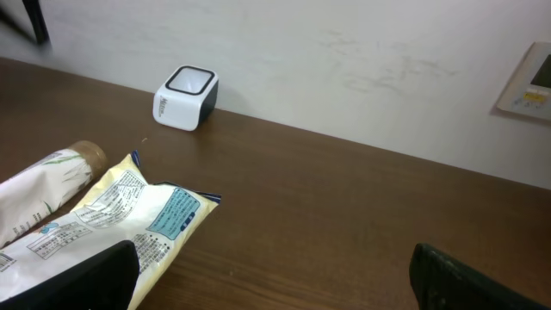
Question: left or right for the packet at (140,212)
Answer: Horizontally, the packet at (140,212) is offset from the gripper to the left.

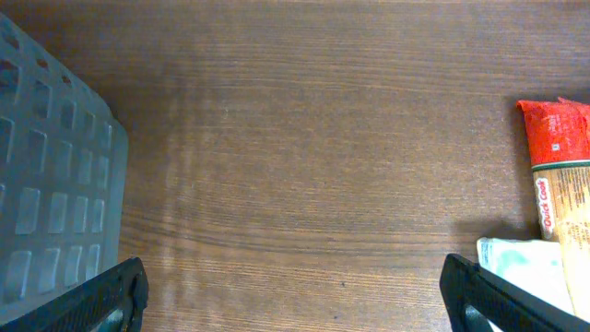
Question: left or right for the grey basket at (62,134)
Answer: Horizontally, the grey basket is offset from the gripper to the left.

